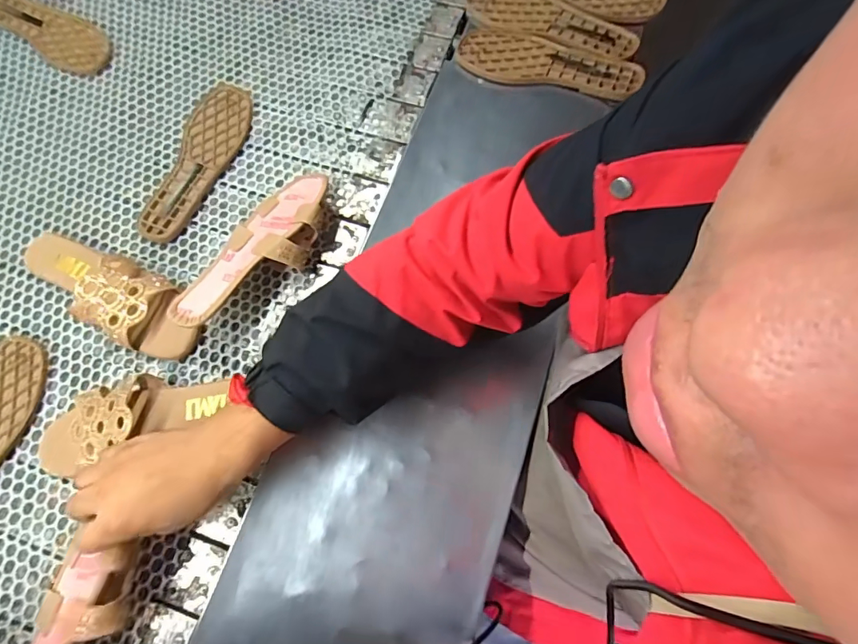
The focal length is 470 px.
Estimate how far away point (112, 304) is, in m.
0.514
